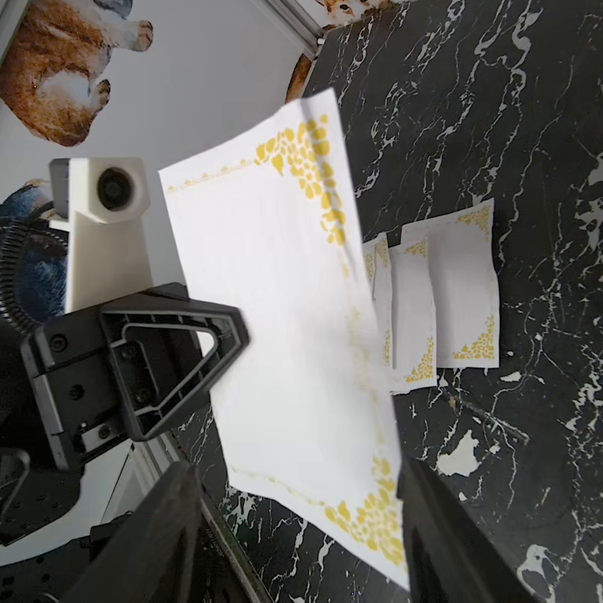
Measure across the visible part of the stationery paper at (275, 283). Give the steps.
Real size ≈ 14.3 cm
Endpoints: (246, 132), (325, 532)
Size in the image = √((325 − 246)² + (532 − 132)²) = 408 px
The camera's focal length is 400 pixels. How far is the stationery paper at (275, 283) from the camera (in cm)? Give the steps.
Depth = focal length × real size ÷ size in the image = 400 × 14.3 ÷ 408 = 14.0 cm
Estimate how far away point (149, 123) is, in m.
0.643
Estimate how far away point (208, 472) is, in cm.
55.0
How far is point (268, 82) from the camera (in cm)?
74.5
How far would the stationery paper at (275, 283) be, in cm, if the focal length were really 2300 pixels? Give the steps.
Depth = focal length × real size ÷ size in the image = 2300 × 14.3 ÷ 408 = 80.6 cm
